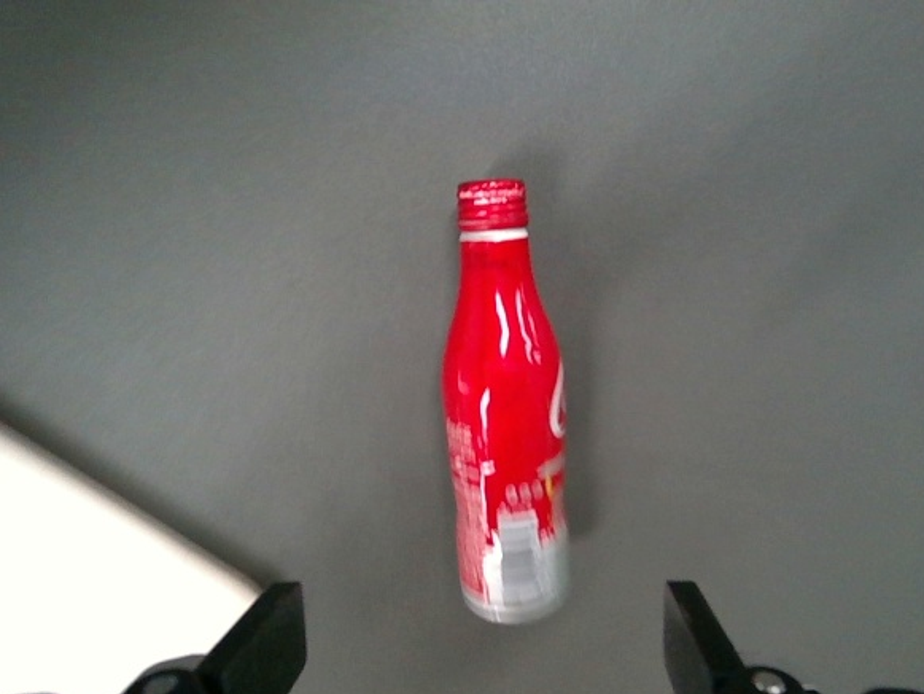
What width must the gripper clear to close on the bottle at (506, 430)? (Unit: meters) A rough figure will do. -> 0.05 m
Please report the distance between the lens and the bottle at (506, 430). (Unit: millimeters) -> 233 mm
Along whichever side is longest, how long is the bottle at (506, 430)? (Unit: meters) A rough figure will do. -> 0.18 m
